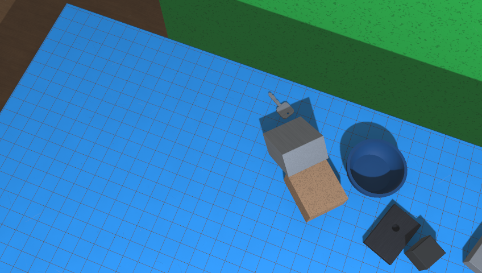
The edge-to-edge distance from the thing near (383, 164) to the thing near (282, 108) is 122 millimetres.
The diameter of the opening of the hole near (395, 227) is 12 millimetres.
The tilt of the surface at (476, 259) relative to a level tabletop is 0°.
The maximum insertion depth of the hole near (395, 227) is 8 millimetres.
